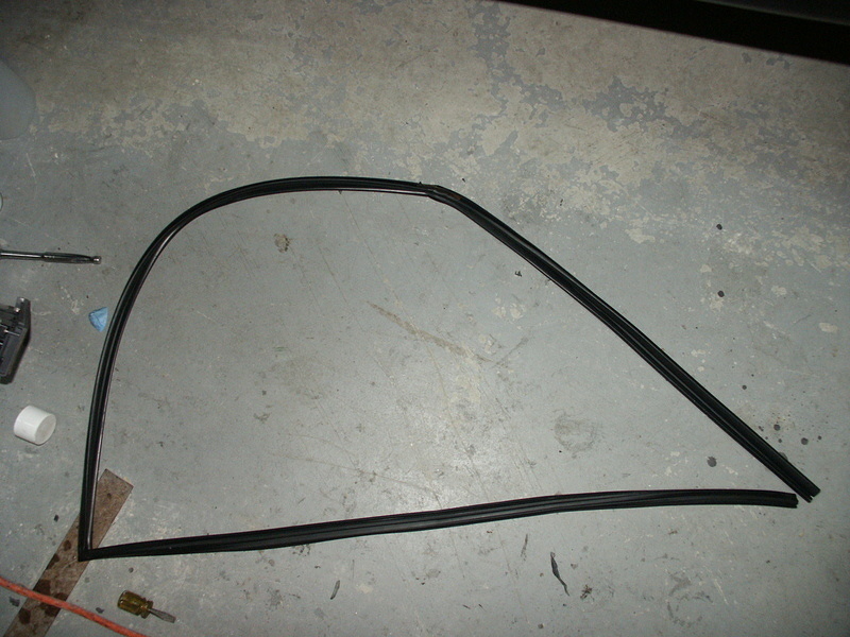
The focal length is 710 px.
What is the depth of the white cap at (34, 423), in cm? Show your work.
Edges: (16, 417), (53, 433)
Physical size parallel to the image plane ≈ 5.7 cm
Size in pixels = √((53 - 16)² + (433 - 417)²) = 40 px
Distance = focal length × physical size / size in pixels = 710 × 5.7 / 40 = 101.2 cm
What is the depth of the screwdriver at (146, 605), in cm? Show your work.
Edges: (118, 597), (175, 621)
Physical size parallel to the image plane ≈ 8.3 cm
Size in pixels = √((175 - 118)² + (621 - 597)²) = 62 px
Distance = focal length × physical size / size in pixels = 710 × 8.3 / 62 = 95.0 cm
